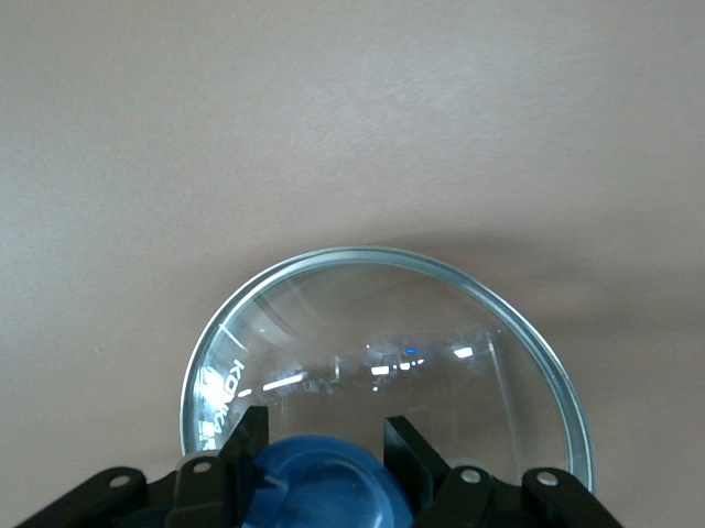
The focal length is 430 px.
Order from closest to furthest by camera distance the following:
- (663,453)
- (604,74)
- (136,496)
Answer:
1. (136,496)
2. (604,74)
3. (663,453)

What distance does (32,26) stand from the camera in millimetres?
182

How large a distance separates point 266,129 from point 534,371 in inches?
6.04

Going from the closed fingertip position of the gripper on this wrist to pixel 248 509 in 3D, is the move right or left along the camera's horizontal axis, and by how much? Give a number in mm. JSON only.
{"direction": "left", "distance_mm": 22}

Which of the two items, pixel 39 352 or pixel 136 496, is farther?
pixel 39 352

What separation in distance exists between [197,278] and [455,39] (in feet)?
0.497

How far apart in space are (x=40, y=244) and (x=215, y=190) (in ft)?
0.302

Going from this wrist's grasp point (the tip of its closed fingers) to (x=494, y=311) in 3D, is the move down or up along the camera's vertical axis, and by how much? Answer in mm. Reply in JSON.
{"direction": "up", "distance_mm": 45}

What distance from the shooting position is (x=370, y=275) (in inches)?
6.95

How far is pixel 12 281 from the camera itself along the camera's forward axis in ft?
0.678

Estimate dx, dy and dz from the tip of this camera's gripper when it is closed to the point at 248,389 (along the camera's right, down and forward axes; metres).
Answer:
(-0.037, -0.009, 0.021)

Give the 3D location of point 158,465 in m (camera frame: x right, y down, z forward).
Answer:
(-0.103, 0.103, 0.221)

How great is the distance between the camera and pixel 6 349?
0.215 metres

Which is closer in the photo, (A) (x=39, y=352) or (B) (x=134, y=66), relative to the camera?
(B) (x=134, y=66)

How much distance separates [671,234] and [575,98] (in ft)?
0.230

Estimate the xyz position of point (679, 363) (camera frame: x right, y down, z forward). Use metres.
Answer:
(0.143, 0.042, 0.187)

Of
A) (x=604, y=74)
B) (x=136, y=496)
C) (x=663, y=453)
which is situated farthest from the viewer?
(x=663, y=453)

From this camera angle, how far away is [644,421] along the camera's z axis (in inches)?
7.62

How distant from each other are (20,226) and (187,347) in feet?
0.320

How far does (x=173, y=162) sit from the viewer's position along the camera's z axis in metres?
0.188

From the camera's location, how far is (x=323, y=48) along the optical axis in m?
0.174

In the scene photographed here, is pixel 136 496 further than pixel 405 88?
No

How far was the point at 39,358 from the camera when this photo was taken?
0.214 m

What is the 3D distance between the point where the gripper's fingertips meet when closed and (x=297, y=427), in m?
0.029

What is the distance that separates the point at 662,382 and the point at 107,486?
0.709 feet

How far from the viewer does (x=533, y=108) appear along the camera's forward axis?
0.172 meters

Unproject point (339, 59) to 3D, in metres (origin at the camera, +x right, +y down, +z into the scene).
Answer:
(-0.007, -0.086, 0.174)
